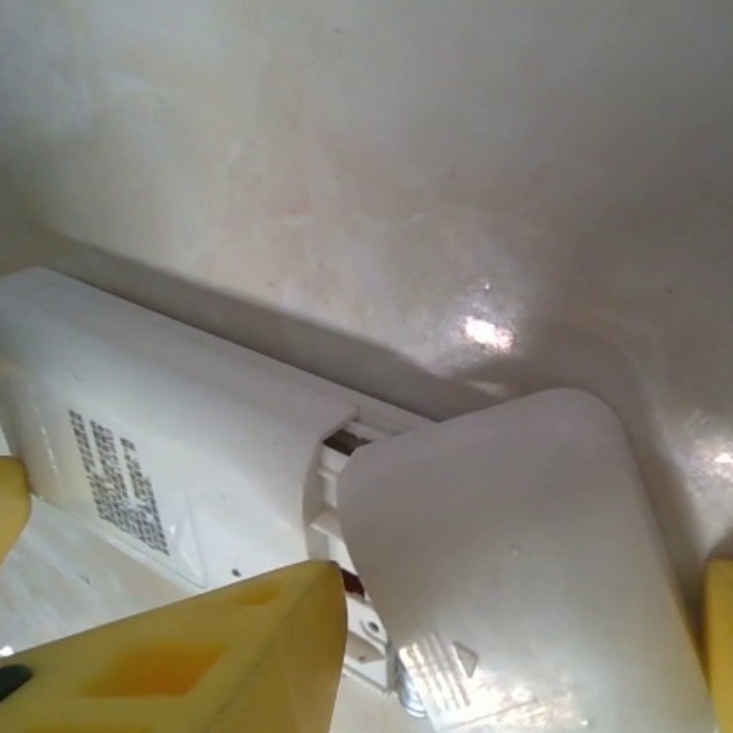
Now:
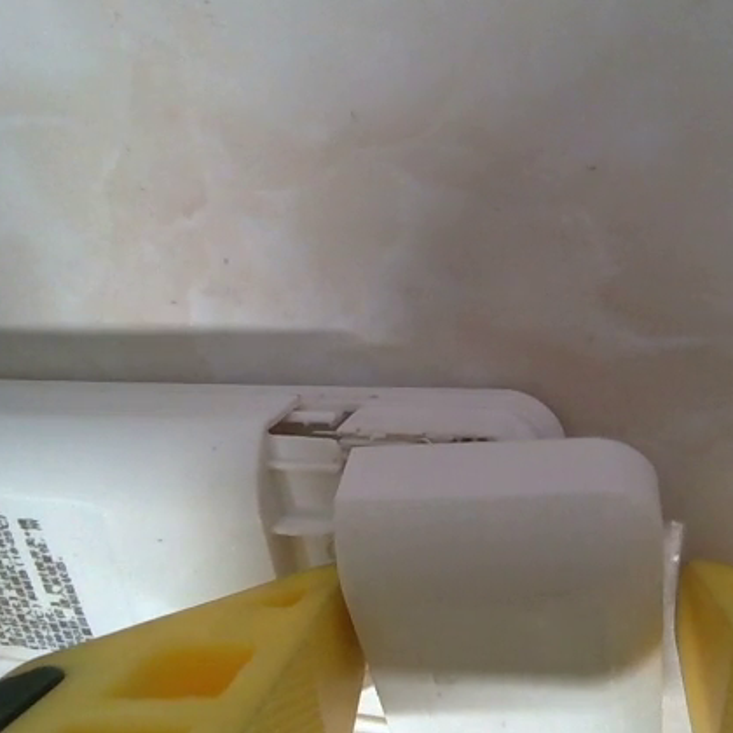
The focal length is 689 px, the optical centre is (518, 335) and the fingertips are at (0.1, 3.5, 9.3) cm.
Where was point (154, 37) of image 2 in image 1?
[287, 50]
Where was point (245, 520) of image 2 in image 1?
[290, 505]
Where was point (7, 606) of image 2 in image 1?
[106, 493]
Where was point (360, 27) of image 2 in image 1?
[475, 93]
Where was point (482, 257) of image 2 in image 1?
[547, 334]
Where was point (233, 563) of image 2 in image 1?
[276, 531]
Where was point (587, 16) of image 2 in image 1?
[701, 146]
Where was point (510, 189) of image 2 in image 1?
[587, 284]
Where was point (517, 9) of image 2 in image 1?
[634, 119]
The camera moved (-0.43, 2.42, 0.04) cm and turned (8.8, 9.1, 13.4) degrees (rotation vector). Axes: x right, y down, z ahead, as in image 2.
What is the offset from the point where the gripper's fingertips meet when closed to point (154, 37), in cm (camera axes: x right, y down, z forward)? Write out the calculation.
Match in image 1: (287, 50)
Lens distortion: small
Corrected for the turn = (287, 50) rotated by (-8.8, -9.1, -13.4) degrees = (121, 225)
Shift in y = 225 - 37 = 188 px
Pixels from centre = 225 - 335 = -110 px
Depth = (focal length * move down - pixels from centre * move ahead) / shift = (689 * 2.42 - (-110) * 0.04) / 188 = (1667.38 - (-4.4)) / 188 = 1671.78 / 188 = 8.9 cm
Right of the camera = (x - centre x) * depth / focal length = (154 - 518) * 8.9 / 689 = -4.7 cm
Down from the camera = (y - centre y) * depth / focal length = (37 - 335) * 8.9 / 689 = -3.8 cm
Offset = (right, down, depth) - fingertips = (-4.7, -3.8, 8.9) - (0.1, 3.5, 9.3) = (-4.8, -7.3, -0.4) cm
Between the fingers? no
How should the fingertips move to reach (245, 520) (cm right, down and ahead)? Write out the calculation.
Match in image 1: (290, 505)
Lens distortion: small
Corrected for the turn = (290, 505) rotated by (-8.8, -9.1, -13.4) degrees = (210, 707)
Shift in y = 707 - 520 = 187 px
Pixels from centre = 707 - 335 = 372 px
Depth = (focal length * move down - pixels from centre * move ahead) / shift = (689 * 2.42 - 372 * 0.04) / 187 = (1667.38 - 14.88) / 187 = 1652.5 / 187 = 8.8 cm
Right of the camera = (x - centre x) * depth / focal length = (245 - 518) * 8.8 / 689 = -3.5 cm
Down from the camera = (y - centre y) * depth / focal length = (520 - 335) * 8.8 / 689 = 2.4 cm
Offset = (right, down, depth) - fingertips = (-3.5, 2.4, 8.8) - (0.1, 3.5, 9.3) = (-3.6, -1.1, -0.5) cm
Between the fingers? maybe
